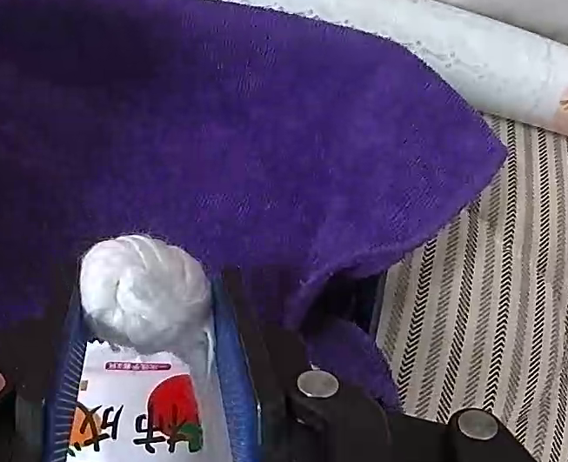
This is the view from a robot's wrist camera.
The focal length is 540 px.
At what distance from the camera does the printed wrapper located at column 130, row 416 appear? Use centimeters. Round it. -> 13 centimeters
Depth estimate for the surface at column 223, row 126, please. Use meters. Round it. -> 0.18 meters
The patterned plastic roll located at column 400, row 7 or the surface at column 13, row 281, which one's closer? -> the surface at column 13, row 281
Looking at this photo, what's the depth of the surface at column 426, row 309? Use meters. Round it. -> 0.18 meters
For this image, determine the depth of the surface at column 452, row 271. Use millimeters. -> 183 millimeters
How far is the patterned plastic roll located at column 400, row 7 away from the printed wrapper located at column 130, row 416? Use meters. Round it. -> 0.16 meters
